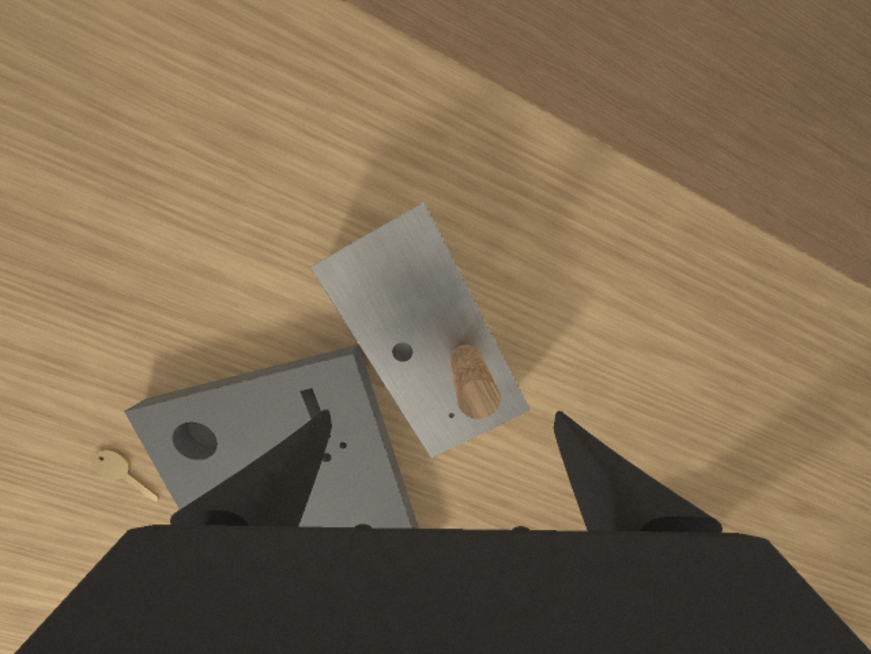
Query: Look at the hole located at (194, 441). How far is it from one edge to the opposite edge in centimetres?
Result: 3.3
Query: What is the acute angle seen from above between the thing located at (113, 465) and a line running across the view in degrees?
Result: 42
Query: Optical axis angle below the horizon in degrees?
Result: 75
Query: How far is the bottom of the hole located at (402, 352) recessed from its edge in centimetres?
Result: 1.4
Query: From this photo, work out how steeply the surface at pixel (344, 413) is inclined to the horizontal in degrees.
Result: 0
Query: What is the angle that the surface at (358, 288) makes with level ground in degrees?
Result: 0
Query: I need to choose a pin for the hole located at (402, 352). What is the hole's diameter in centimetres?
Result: 1.4
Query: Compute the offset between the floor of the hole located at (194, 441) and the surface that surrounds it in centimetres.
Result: 1.8
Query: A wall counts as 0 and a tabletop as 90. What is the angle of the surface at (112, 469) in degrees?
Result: 90
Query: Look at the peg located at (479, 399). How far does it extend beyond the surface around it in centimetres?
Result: 5.6
